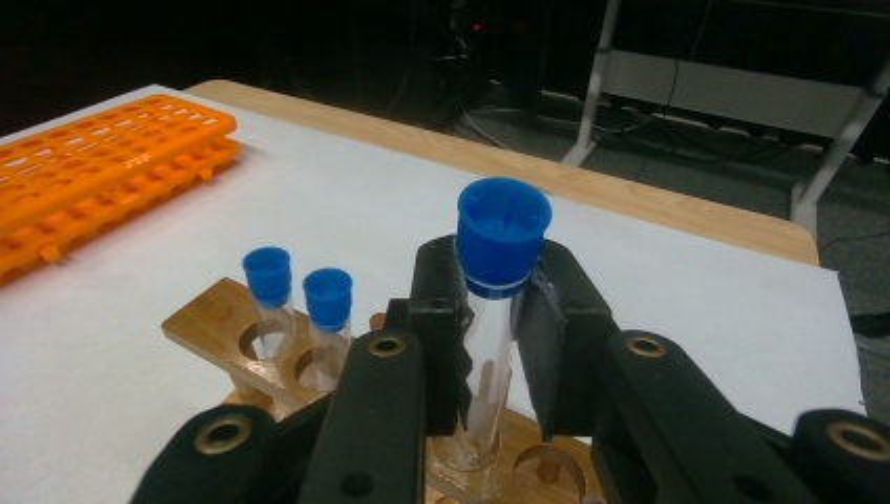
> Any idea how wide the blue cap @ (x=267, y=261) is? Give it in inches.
0.6 inches.
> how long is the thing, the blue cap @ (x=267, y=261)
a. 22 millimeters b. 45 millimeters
a
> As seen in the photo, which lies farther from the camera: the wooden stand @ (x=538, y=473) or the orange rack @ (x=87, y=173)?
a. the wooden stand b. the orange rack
b
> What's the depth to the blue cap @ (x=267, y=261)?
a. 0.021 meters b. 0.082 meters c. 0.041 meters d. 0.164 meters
d
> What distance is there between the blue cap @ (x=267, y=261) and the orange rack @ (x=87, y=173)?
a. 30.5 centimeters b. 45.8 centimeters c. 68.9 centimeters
a
